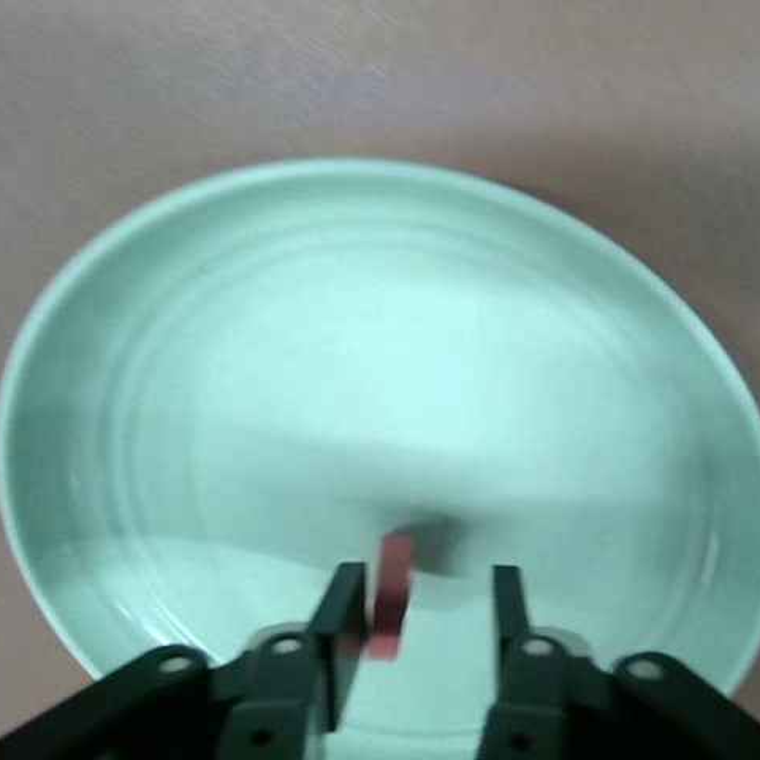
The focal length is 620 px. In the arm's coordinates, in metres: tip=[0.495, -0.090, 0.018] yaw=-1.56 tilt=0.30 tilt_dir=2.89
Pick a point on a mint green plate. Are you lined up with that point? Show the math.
Mint green plate: at (304, 360)
Where the gripper would land: (436, 570)
Gap right in the image ≈ -0.032 m
Gap up in the image ≈ 0.066 m
Image right, in the arm's axes = (cos(yaw), sin(yaw)) = (cos(-1.56), sin(-1.56)) = (0.011, -1.000)
Image up, in the arm's axes = (-sin(yaw), cos(yaw)) = (1.000, 0.011)
Move = gap right × image right + gap up × image up = -0.032 × (0.011, -1.000) + 0.066 × (1.000, 0.011) = (0.066, 0.033) m
Target = tip + move = (0.495, -0.090) + (0.066, 0.033) = (0.561, -0.057) m
Distance to move = √(0.066² + 0.033²) = 0.074 m
Lined up (within 0.02 m)? 0.074 ≥ 0.02, so no
